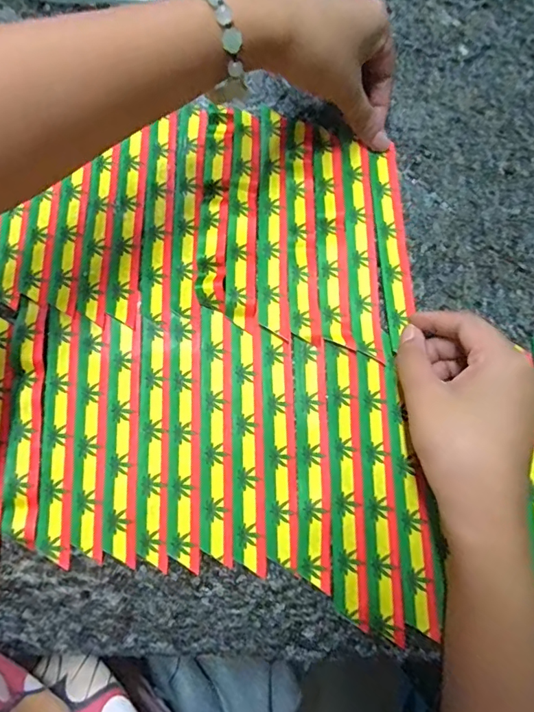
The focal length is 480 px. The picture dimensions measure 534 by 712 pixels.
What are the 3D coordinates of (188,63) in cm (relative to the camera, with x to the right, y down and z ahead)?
(-3.9, -14.4, 23.4)

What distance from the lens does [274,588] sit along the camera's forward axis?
0.921 feet

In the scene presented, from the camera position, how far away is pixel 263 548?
0.284 metres

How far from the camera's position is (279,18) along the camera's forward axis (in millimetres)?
242

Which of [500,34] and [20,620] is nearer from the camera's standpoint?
[20,620]

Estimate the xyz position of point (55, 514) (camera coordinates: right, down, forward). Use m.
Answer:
(-0.127, 0.096, 0.286)

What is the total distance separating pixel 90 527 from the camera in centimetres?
28.4

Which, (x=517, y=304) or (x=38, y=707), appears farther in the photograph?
(x=517, y=304)

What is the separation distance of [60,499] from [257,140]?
0.276m

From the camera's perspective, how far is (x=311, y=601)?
0.917 ft

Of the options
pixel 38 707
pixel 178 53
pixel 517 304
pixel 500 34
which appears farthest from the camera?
pixel 500 34

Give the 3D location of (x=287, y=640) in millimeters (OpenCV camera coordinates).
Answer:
(12, 165, 276)

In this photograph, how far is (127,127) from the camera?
24.8 cm

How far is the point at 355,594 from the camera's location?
279 mm

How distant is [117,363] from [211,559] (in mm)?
134

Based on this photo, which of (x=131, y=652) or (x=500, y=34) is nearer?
(x=131, y=652)

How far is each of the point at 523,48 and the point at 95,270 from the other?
0.371 meters

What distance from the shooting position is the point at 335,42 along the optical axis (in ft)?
0.877

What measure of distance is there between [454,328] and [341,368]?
0.238ft

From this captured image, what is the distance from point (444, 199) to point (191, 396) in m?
0.228

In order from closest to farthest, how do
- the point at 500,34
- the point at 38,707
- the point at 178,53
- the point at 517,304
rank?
the point at 178,53
the point at 38,707
the point at 517,304
the point at 500,34

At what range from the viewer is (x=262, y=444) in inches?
11.70

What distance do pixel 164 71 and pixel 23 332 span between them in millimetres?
181
